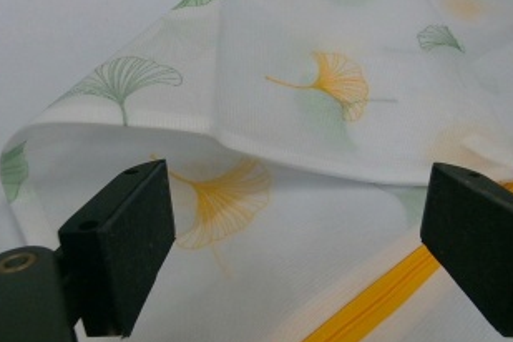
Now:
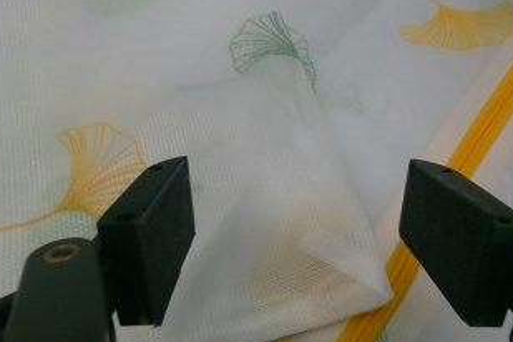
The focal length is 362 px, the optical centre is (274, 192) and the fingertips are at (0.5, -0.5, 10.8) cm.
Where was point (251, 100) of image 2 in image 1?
[431, 65]
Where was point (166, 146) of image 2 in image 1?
[378, 75]
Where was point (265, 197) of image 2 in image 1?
[438, 115]
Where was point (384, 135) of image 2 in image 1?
[512, 109]
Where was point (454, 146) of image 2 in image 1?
out of view
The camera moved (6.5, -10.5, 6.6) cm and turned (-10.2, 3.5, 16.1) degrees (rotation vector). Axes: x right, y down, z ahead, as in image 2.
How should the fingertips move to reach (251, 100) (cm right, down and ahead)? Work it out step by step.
In image 1: (431, 65)
Lens distortion: small
Without the rotation = (431, 65) rotated by (10.2, -3.5, -16.1) degrees = (366, -48)
Shift in y = -48 - 100 = -148 px
Pixels from centre = -48 - 192 = -240 px
Depth = (focal length * move down - pixels from centre * move ahead) / shift = (362 * (-10.5) - (-240) * 6.6) / (-148) = (-3801 - (-1584)) / (-148) = -2217 / (-148) = 15.0 cm
Right of the camera = (x - centre x) * depth / focal length = (251 - 274) * 15.0 / 362 = -1.0 cm
Down from the camera = (y - centre y) * depth / focal length = (100 - 192) * 15.0 / 362 = -3.8 cm
Offset = (right, down, depth) - fingertips = (-1.0, -3.8, 15.0) - (0.5, -0.5, 10.8) = (-1.5, -3.3, 4.2) cm
Is that point where the fingertips would close? no
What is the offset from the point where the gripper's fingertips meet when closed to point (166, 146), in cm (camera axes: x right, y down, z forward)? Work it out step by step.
In image 1: (378, 75)
Lens distortion: small
Without the rotation = (378, 75) rotated by (10.2, -3.5, -16.1) degrees = (314, -22)
Shift in y = -22 - 146 = -168 px
Pixels from centre = -22 - 192 = -214 px
Depth = (focal length * move down - pixels from centre * move ahead) / shift = (362 * (-10.5) - (-214) * 6.6) / (-168) = (-3801 - (-1412.4)) / (-168) = -2388.6 / (-168) = 14.2 cm
Right of the camera = (x - centre x) * depth / focal length = (166 - 274) * 14.2 / 362 = -4.2 cm
Down from the camera = (y - centre y) * depth / focal length = (146 - 192) * 14.2 / 362 = -1.8 cm
Offset = (right, down, depth) - fingertips = (-4.2, -1.8, 14.2) - (0.5, -0.5, 10.8) = (-4.7, -1.3, 3.4) cm
Is that point where the fingertips would close? no
